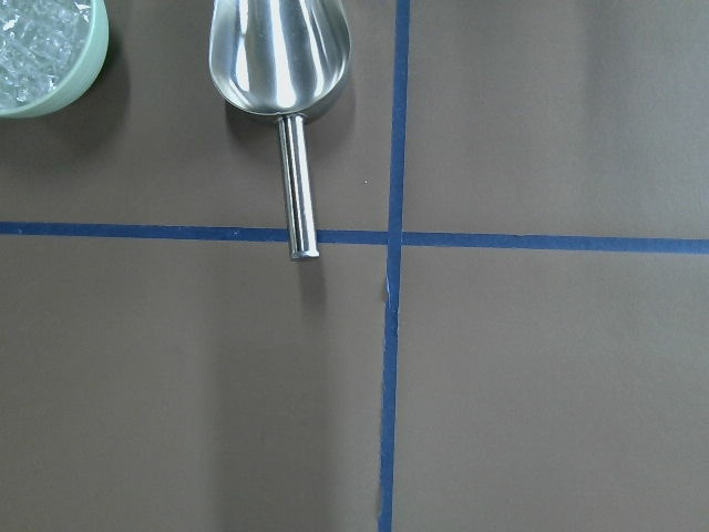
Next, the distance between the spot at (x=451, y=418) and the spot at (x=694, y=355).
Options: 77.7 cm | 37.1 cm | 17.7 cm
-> 17.7 cm
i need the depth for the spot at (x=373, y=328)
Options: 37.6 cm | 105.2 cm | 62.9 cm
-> 37.6 cm
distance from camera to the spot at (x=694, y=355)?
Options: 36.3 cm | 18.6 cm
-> 36.3 cm
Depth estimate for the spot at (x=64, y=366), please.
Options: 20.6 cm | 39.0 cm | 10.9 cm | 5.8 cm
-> 39.0 cm
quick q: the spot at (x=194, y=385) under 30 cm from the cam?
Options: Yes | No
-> No
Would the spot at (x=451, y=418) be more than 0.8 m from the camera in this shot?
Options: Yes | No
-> No
